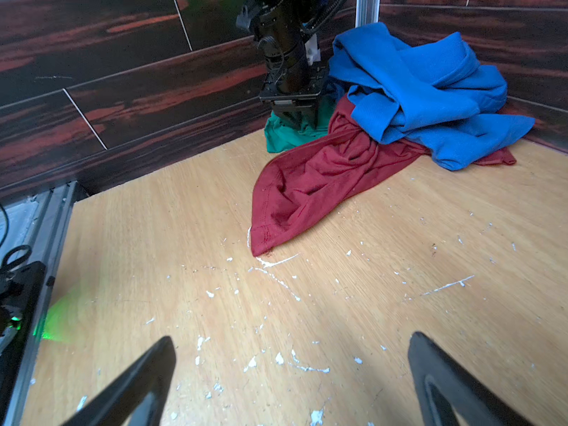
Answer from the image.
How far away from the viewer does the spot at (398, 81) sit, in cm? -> around 34 centimetres
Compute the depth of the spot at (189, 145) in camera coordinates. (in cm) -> around 54 centimetres
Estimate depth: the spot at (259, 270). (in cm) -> around 29 centimetres
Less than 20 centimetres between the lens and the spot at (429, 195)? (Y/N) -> N
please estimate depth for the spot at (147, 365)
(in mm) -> around 77 millimetres
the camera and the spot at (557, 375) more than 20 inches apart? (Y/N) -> N
